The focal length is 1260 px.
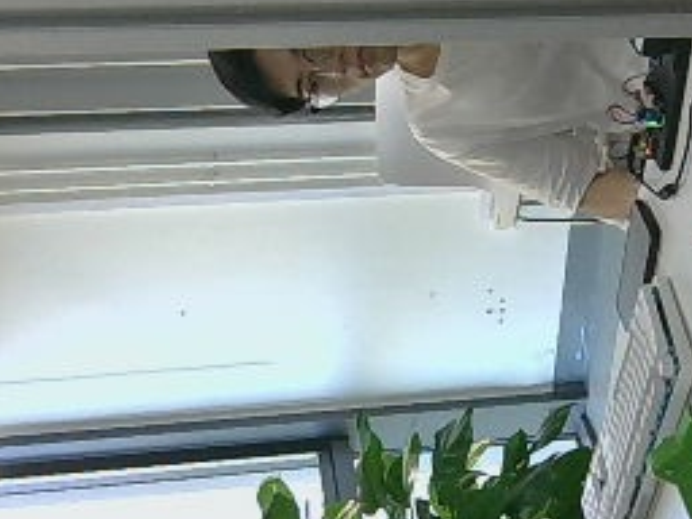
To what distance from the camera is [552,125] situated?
172.9 cm

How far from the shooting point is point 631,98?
4.394ft

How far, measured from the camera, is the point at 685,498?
106.3 cm

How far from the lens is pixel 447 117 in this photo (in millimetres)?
1728

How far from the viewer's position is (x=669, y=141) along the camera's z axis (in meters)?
1.276

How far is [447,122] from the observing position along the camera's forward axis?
173.1cm

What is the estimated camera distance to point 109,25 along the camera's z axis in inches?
19.59

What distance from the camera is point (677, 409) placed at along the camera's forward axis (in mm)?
1295

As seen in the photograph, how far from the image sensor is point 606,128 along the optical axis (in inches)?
69.00
